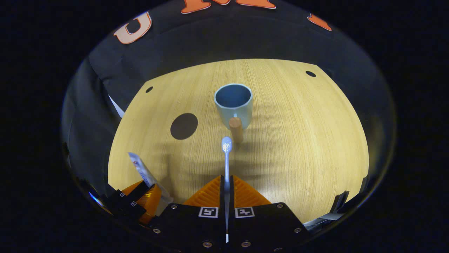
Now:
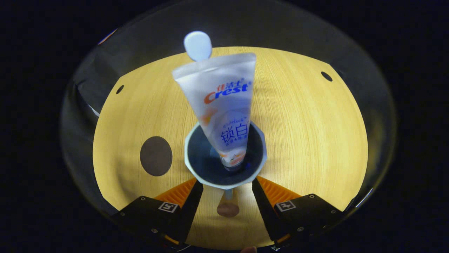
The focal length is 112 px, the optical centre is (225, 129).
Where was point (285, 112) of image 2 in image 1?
[274, 96]
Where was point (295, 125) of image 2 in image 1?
[282, 102]
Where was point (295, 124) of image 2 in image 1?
[282, 102]
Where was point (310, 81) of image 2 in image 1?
[295, 77]
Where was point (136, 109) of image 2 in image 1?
[168, 100]
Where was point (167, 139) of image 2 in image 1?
[195, 114]
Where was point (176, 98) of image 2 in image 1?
[201, 92]
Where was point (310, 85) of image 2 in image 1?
[294, 80]
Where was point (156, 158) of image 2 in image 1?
[184, 127]
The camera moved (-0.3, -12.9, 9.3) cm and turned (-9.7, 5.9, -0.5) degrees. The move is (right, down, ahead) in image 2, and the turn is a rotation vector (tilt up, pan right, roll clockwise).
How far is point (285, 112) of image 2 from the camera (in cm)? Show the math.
In image 1: (274, 96)
Lens distortion: too large to triangulate
Depth ≈ 20.7 cm
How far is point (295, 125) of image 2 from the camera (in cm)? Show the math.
In image 1: (282, 102)
Lens distortion: too large to triangulate
Depth ≈ 19.7 cm
